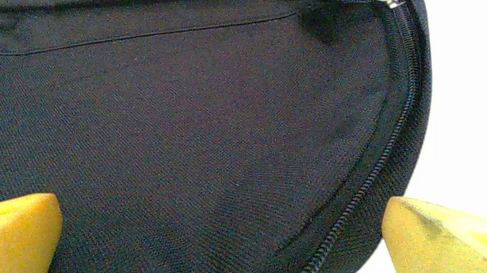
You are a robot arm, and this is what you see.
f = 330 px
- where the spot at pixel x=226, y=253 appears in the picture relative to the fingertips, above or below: below
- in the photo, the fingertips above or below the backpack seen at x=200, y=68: below
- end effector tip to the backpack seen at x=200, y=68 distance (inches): 3.9
